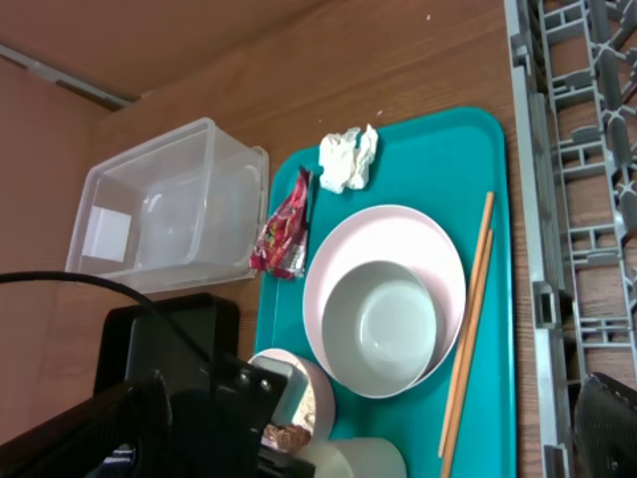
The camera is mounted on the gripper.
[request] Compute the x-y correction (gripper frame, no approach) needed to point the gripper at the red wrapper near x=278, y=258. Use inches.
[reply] Shift 4.3 in left and 6.2 in down.
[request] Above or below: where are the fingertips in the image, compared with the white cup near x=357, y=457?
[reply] In the image, the fingertips are above the white cup near x=357, y=457.
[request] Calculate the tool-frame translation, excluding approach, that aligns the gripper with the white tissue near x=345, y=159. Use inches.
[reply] It's 1.2 in left and 1.9 in down.
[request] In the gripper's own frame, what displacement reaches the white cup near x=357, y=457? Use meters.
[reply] You'd move 0.011 m left, 0.225 m down and 0.162 m forward.
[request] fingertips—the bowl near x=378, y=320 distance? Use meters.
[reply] It's 0.344 m.
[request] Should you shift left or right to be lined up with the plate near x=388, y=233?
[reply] Looks like right.
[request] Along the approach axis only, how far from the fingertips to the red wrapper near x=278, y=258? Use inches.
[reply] About 14.6 in.
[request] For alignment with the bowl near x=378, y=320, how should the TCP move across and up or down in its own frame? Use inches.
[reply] The alignment correction needed for the bowl near x=378, y=320 in the tool frame is 0.3 in right and 7.3 in down.
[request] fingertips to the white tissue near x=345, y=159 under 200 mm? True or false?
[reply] false
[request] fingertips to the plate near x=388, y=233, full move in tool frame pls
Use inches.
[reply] In the end effector's own frame, reaching the plate near x=388, y=233 takes a move of 0.6 in right, 4.4 in down and 13.3 in forward.
